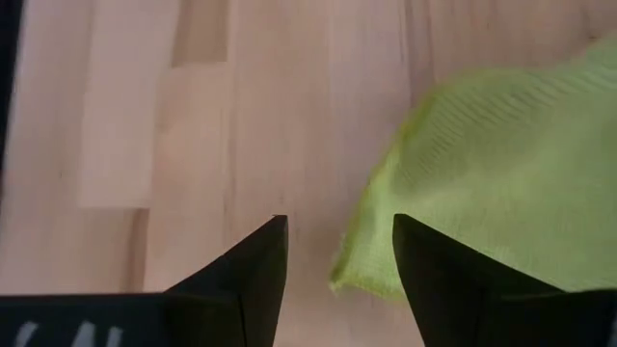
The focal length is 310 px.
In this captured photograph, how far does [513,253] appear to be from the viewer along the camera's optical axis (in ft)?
0.378

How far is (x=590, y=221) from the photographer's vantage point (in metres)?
0.111

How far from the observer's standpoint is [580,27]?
4.66 inches

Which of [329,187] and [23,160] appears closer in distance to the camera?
[329,187]

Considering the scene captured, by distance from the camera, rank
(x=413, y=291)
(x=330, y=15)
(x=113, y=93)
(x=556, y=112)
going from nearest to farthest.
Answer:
1. (x=413, y=291)
2. (x=556, y=112)
3. (x=330, y=15)
4. (x=113, y=93)

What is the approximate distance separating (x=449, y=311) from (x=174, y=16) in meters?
0.176

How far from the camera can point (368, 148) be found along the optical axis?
13.0 cm

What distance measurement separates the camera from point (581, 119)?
115 millimetres

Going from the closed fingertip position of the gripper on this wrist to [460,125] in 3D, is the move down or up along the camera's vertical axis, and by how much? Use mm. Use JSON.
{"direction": "up", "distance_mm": 38}

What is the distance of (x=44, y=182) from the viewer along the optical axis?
0.538 ft

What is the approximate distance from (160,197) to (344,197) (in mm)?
88

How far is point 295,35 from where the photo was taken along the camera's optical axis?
0.471 ft

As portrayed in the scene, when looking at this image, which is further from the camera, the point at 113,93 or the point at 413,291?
the point at 113,93

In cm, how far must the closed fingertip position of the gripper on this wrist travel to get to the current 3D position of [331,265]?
2.6

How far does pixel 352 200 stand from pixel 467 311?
69 millimetres

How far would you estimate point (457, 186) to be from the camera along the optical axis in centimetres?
12.2

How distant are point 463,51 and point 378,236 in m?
0.083

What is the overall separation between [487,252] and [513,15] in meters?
0.094

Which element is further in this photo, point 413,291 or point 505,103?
point 505,103

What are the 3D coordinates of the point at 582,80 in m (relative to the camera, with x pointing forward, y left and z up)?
(0.116, -0.101, 0.035)

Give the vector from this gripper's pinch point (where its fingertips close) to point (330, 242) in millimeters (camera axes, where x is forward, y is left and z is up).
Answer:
(20, 3, -9)

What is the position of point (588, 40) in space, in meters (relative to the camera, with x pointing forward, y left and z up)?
(0.117, -0.104, 0.051)

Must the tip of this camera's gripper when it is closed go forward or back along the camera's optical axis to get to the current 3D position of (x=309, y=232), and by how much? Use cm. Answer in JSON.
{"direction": "forward", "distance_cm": 2.2}

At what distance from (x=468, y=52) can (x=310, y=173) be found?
81 mm

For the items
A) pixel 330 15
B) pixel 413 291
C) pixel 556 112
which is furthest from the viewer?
pixel 330 15

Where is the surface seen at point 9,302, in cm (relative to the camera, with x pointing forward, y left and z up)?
(3.5, 3.5, -1.4)

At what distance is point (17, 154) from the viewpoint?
0.558ft
